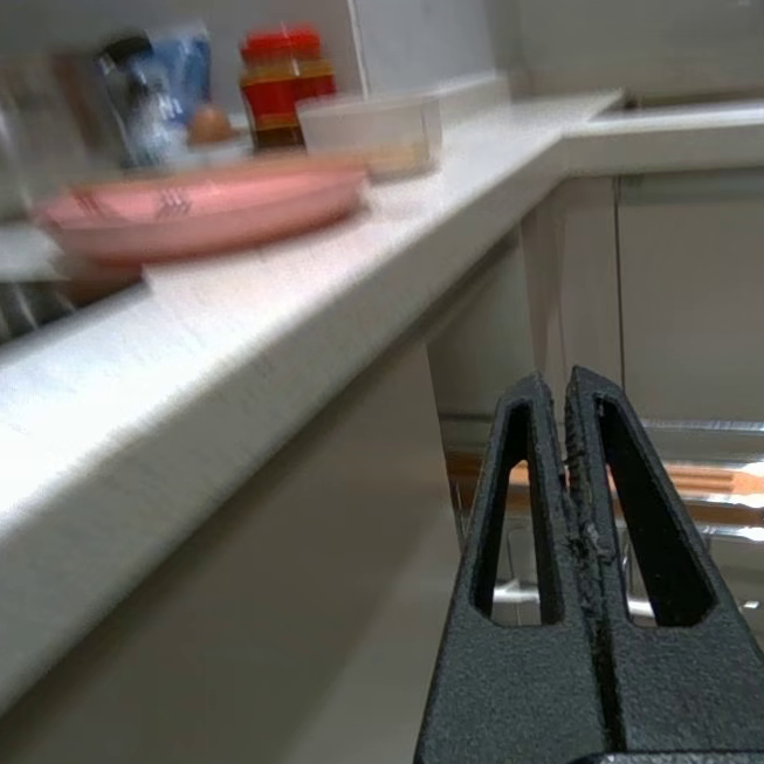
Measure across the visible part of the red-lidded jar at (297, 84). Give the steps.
Actual size ≈ 8.3 cm
Edge pixels: (243, 92), (333, 80)
Apparent size = √((333 - 243)² + (92 - 80)²) = 91 px
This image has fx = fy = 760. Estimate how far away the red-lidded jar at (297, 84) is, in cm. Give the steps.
Depth = focal length × actual size / apparent size = 760 × 8.3 / 91 = 69.3 cm
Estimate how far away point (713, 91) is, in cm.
119.2
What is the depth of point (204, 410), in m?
0.262
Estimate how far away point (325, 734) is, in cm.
39.6
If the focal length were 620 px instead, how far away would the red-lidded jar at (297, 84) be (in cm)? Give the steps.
Depth = focal length × actual size / apparent size = 620 × 8.3 / 91 = 56.5 cm
